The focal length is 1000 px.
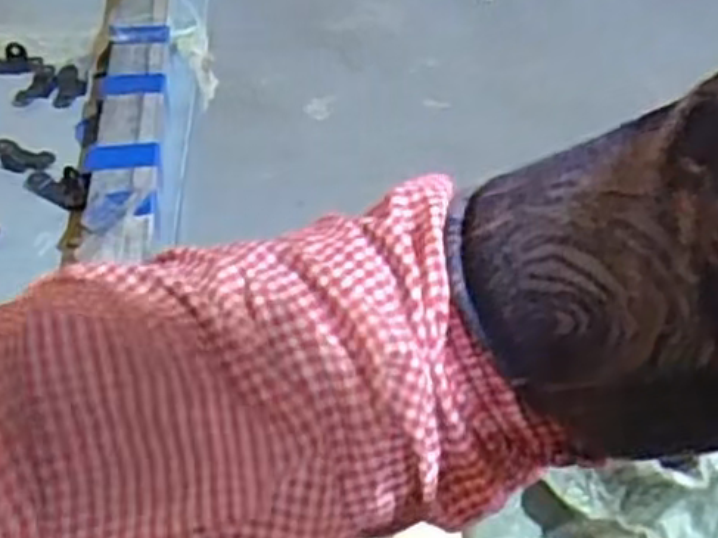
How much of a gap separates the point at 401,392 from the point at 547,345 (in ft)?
0.15

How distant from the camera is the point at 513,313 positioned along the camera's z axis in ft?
1.06

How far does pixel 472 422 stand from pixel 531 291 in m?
0.06

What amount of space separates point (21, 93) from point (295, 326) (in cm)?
25.7

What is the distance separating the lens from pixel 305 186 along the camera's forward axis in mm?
1757

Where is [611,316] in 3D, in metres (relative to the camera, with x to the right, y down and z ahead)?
(0.071, 0.013, 0.305)

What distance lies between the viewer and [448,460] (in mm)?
353

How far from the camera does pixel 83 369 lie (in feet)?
0.91

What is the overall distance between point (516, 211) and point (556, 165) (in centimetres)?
2.3

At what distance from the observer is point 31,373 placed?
26.9cm

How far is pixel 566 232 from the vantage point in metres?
0.31

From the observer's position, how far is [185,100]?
494mm

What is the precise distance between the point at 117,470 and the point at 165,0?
1.108 ft

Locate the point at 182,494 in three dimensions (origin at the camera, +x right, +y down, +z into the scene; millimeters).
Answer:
(-53, 66, 292)

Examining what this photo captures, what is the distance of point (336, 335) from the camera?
0.33 metres

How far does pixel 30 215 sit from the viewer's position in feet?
1.42

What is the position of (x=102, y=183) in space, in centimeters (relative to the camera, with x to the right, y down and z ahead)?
(-11.1, -3.6, 41.6)
